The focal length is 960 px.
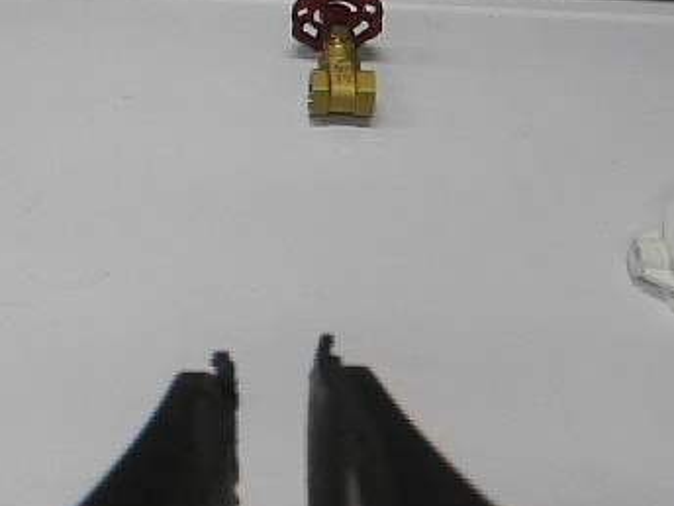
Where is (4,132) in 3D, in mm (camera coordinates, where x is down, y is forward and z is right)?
(-61, 478, -169)

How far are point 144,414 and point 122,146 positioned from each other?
158 mm

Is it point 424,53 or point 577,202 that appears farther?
point 424,53

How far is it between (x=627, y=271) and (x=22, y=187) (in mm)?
289

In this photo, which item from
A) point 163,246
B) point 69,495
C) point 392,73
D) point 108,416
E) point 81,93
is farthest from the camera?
point 392,73

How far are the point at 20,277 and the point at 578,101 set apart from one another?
316 mm

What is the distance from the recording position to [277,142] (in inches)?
19.52

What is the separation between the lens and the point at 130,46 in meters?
0.538

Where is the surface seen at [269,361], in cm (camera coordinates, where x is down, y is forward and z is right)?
(4.5, 40.2, -2.8)

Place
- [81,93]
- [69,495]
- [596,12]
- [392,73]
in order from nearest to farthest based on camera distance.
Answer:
[69,495] < [81,93] < [392,73] < [596,12]

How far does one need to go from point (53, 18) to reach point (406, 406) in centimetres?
31.7

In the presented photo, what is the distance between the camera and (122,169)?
46.9 centimetres

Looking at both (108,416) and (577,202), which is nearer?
(108,416)

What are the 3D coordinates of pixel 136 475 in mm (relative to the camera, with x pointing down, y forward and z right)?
(21, 93, -19)

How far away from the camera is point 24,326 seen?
39.9cm

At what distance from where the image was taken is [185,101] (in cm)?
51.0

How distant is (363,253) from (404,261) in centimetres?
1.9

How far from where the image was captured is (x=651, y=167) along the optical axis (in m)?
0.511

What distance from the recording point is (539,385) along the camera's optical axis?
409 mm

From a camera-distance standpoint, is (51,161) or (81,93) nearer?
(51,161)

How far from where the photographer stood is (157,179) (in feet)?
1.534

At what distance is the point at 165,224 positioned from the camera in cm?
44.8

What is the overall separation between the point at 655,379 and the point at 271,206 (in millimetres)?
186
